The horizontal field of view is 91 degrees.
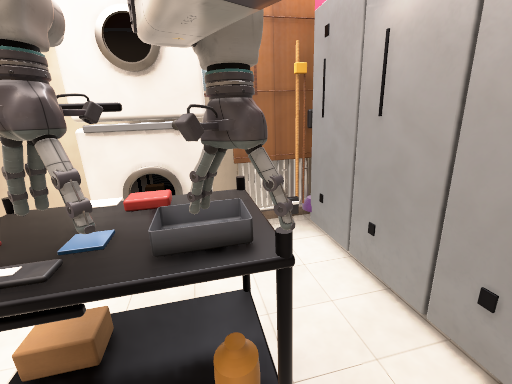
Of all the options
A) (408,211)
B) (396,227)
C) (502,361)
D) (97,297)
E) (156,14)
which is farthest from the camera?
(396,227)

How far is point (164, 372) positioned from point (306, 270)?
1.305 meters

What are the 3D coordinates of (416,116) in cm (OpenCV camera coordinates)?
(78.9, -37.1, 124.0)

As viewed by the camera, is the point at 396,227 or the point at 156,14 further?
the point at 396,227

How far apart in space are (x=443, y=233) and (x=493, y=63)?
70.2cm

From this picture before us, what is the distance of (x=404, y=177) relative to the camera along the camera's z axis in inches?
53.23

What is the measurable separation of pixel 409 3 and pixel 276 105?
1.304 meters

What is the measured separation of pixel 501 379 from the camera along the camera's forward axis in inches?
38.83

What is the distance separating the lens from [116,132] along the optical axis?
5.440ft

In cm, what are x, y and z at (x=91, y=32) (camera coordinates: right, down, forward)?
(-97.1, -94.1, 148.9)

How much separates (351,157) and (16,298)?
1.804 metres

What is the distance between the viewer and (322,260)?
2.028 metres

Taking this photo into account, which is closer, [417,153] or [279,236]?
[279,236]

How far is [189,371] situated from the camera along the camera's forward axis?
0.783 metres

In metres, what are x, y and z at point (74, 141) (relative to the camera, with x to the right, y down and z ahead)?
(-1.687, -0.469, 2.345)

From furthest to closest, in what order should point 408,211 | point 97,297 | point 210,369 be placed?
point 408,211
point 210,369
point 97,297

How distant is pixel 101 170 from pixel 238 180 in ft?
3.963

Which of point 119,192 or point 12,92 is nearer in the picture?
point 12,92

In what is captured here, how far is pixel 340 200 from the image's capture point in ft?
6.575

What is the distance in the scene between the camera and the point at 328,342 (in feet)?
4.249

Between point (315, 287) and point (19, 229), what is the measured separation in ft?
5.132

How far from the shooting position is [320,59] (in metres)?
2.082

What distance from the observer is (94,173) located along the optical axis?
1693 millimetres
